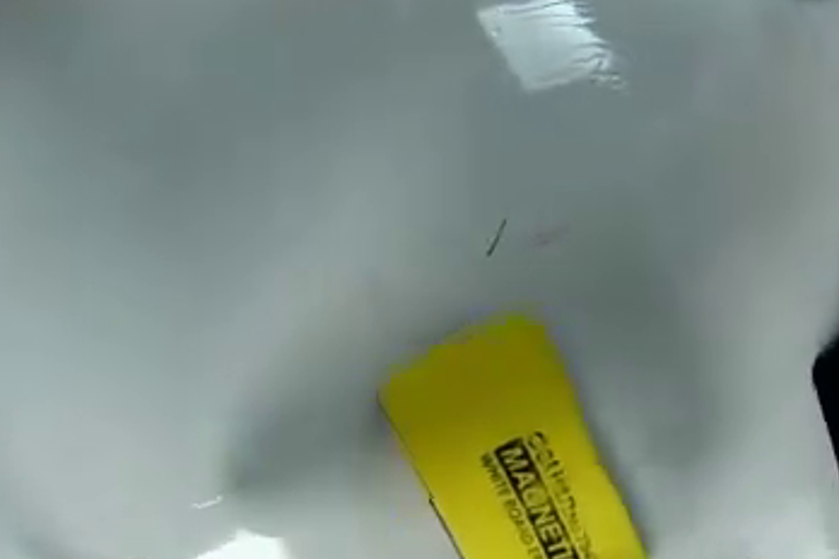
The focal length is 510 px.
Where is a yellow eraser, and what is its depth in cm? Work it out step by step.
Location: (485, 415)
Endpoints: (451, 536), (598, 463)
Size in the image = sqrt((598 - 451)^2 + (536 - 463)^2) = 164 px
Actual size: about 4.6 cm
Depth = focal length * actual size / size in the image = 510 * 4.6 / 164 = 14.3 cm
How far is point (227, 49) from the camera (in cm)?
16.7
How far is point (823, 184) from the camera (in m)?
0.188
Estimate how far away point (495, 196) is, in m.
0.169
